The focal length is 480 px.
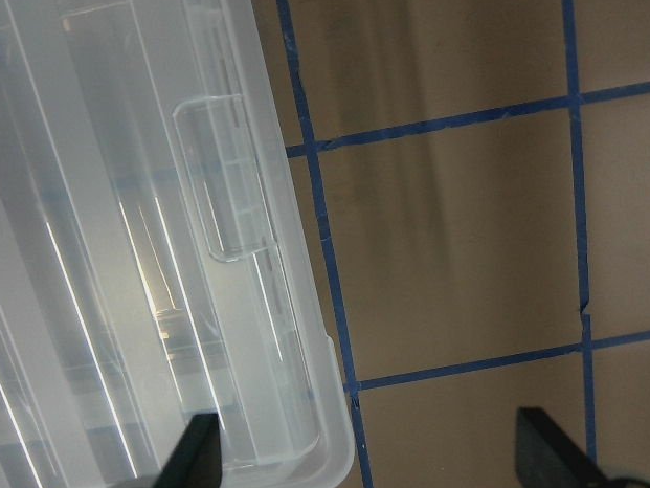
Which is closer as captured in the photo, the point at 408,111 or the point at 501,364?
the point at 408,111

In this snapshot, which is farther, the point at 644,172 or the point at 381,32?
the point at 644,172

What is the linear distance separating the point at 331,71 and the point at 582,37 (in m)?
0.220

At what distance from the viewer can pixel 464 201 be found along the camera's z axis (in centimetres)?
44.7

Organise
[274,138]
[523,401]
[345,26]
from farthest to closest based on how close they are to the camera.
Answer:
[523,401] > [345,26] > [274,138]

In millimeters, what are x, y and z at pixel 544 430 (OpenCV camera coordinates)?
(59, 50, 128)

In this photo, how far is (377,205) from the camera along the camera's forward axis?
44.7cm

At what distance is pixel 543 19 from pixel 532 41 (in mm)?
20

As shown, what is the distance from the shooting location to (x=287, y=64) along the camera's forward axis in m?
0.418

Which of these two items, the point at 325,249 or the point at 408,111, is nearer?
the point at 408,111

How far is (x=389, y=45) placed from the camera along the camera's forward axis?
41.5 centimetres

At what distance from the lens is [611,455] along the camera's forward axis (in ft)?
1.682

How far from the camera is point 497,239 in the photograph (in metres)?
0.456

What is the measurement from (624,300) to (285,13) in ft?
1.371

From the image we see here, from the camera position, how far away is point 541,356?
0.484 m

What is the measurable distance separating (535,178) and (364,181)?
15.8 centimetres

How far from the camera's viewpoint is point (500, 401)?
49.5 cm

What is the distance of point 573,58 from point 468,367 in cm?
30.4

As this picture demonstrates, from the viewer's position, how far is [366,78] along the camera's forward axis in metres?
0.421

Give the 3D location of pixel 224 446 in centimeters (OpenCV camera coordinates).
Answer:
(-8.4, 17.0, 40.6)

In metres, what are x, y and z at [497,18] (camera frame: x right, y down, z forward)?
(0.148, -0.193, 0.411)

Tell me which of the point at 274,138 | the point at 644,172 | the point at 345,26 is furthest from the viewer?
the point at 644,172

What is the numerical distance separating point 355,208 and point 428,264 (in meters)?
0.089
